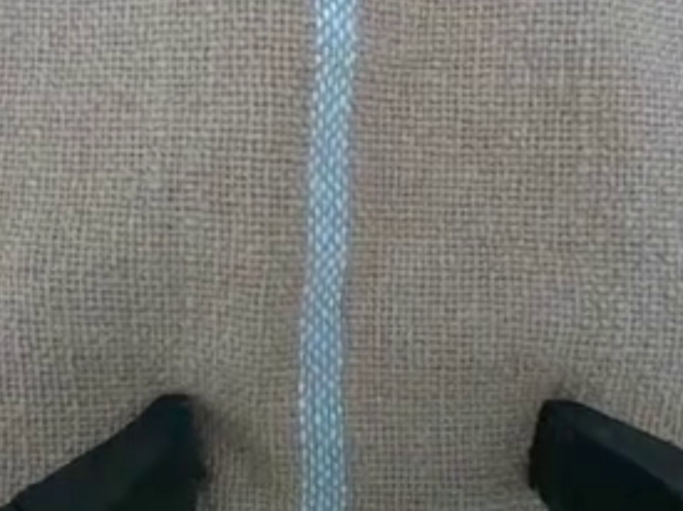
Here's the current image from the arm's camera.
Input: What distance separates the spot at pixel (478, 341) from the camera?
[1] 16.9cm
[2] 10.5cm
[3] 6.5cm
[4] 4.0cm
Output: 2
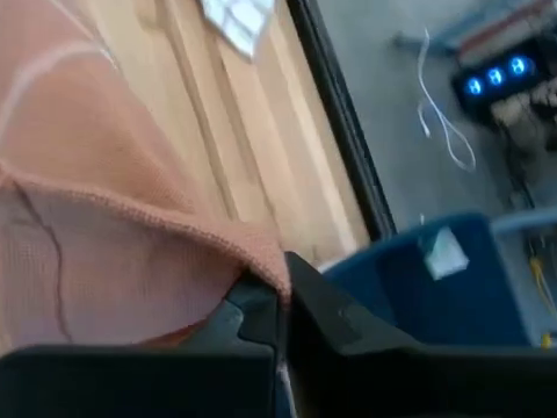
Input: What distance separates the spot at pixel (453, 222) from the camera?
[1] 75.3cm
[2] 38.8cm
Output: 2
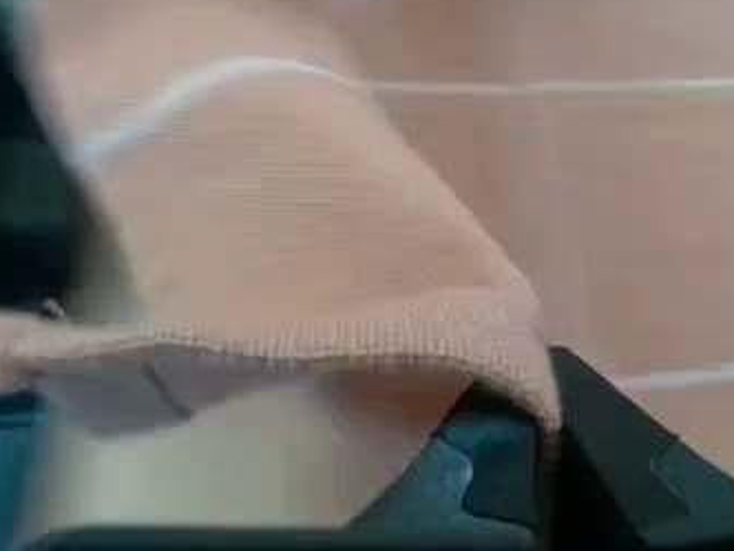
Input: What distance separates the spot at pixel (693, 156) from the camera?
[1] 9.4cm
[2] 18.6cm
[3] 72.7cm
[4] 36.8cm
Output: 4
